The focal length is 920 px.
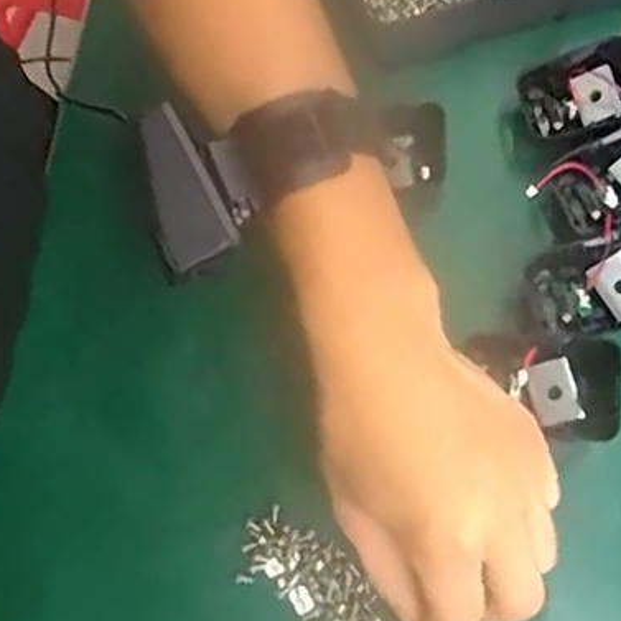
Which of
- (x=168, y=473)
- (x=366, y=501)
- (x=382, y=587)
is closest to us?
(x=366, y=501)

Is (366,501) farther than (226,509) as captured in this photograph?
No

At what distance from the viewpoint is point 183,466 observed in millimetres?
414

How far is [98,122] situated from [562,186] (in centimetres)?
22.7

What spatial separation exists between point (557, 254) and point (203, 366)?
17.1 centimetres

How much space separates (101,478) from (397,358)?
15.4cm

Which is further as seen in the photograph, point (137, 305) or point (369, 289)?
point (137, 305)

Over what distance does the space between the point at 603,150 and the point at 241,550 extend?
24.7 cm

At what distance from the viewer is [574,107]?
437mm

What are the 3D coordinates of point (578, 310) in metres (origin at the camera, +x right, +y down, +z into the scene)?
(0.122, 0.000, 0.413)

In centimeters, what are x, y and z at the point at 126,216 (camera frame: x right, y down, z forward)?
(-8.8, -4.5, 44.4)

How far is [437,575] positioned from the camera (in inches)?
13.00

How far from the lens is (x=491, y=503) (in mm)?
324

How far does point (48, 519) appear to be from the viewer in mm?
410

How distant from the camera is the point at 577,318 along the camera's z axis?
41.0 cm

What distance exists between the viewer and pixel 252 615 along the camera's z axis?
0.393 meters

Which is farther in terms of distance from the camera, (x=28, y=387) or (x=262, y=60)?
(x=28, y=387)

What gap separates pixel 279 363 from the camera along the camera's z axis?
0.422 m

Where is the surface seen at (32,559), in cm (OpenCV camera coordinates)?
(-11.7, 10.4, 40.7)

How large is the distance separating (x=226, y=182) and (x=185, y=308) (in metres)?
0.092

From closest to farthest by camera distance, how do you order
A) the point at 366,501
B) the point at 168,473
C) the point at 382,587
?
the point at 366,501, the point at 382,587, the point at 168,473

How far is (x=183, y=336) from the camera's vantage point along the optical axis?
0.431m

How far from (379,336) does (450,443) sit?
4.6 centimetres
